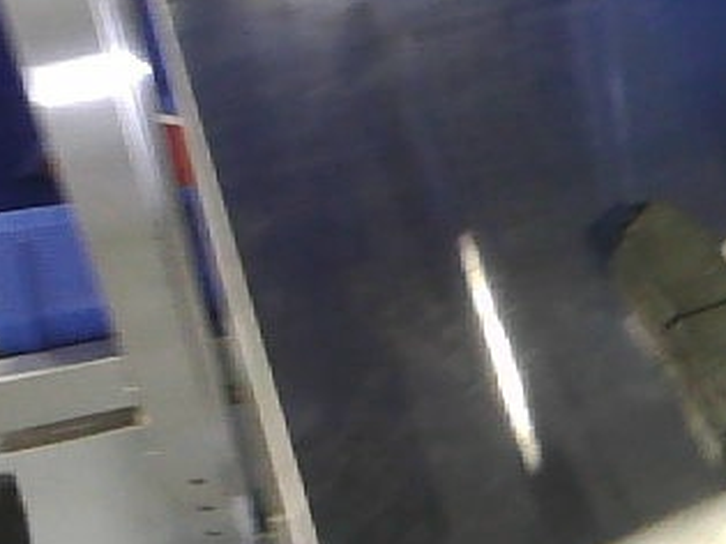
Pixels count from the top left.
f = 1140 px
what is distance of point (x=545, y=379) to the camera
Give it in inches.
Around 14.5 in.
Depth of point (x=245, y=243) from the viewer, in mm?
It's about 412 mm away.
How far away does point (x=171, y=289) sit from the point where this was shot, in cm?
Depth: 78.0 cm.
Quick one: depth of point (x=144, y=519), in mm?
Maybe 1247 mm.
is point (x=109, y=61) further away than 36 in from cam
No
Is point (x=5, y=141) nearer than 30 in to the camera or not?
No
